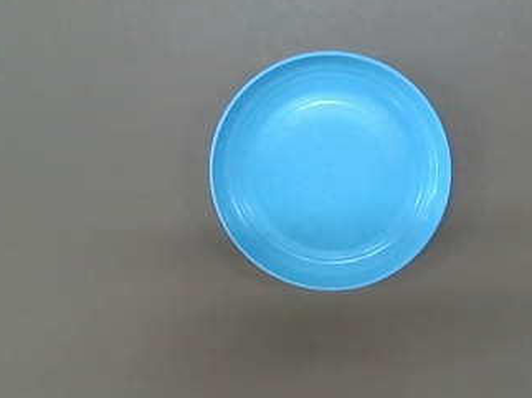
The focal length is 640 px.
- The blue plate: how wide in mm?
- 197mm.
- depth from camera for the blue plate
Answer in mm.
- 540mm.
